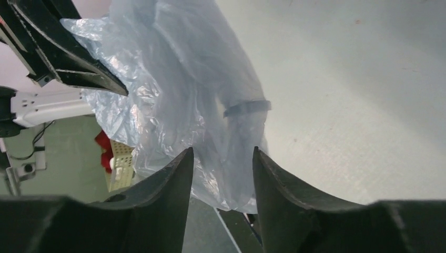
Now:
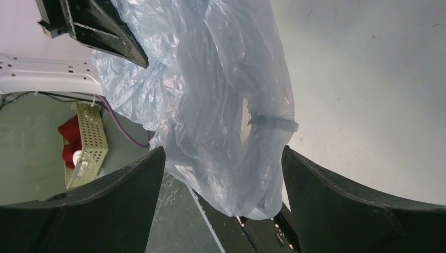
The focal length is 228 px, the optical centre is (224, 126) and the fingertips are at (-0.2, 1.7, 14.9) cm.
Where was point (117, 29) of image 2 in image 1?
[92, 67]
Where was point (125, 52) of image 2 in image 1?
[106, 85]
